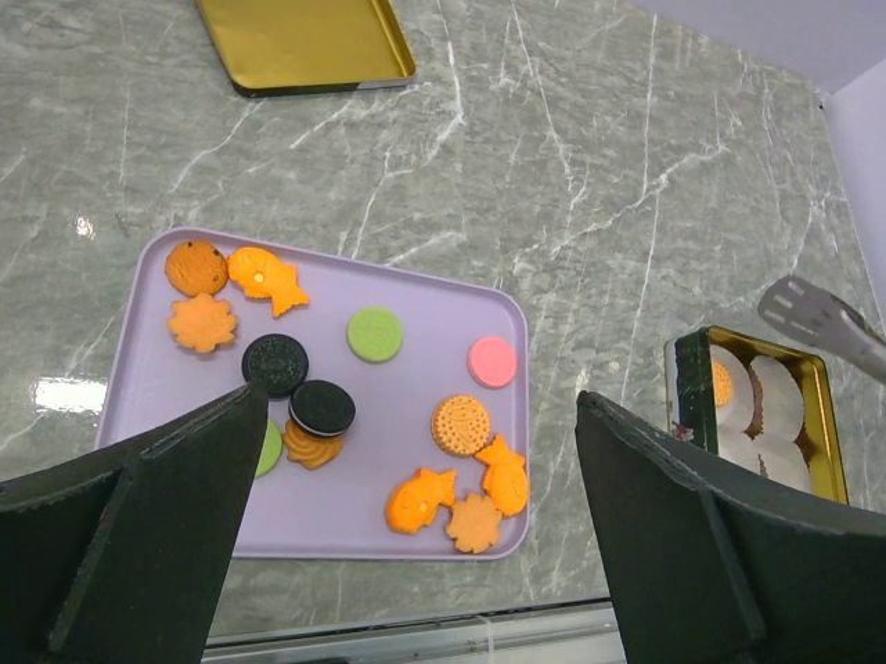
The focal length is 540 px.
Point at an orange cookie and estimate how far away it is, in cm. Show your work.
Position in the image: (195, 263)
Edge pixels: (165, 268), (226, 268)
Apparent size = 226 - 165 = 61 px
Actual size ≈ 4.1 cm
Depth = focal length · actual size / apparent size = 540 · 4.1 / 61 = 36.3 cm
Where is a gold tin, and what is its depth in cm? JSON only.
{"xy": [687, 356], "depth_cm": 52.7}
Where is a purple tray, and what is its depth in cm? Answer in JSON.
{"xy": [324, 512], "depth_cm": 37.7}
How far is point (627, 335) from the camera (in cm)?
54.1
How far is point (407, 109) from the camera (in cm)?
51.4
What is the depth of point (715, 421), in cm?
48.0
